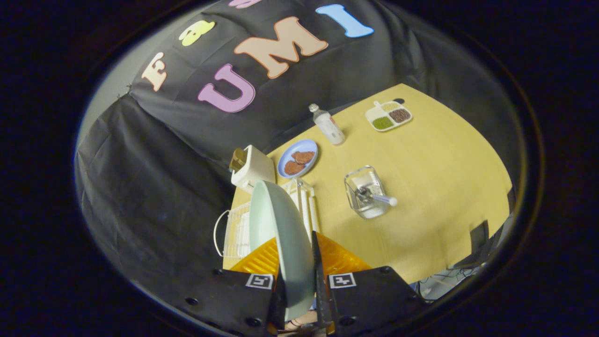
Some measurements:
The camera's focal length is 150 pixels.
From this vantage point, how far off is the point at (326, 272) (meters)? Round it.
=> 0.07 m.
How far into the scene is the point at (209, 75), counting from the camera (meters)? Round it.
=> 0.50 m.
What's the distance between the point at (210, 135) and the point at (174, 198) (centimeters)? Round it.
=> 51 cm.
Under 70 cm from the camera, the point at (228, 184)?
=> No.
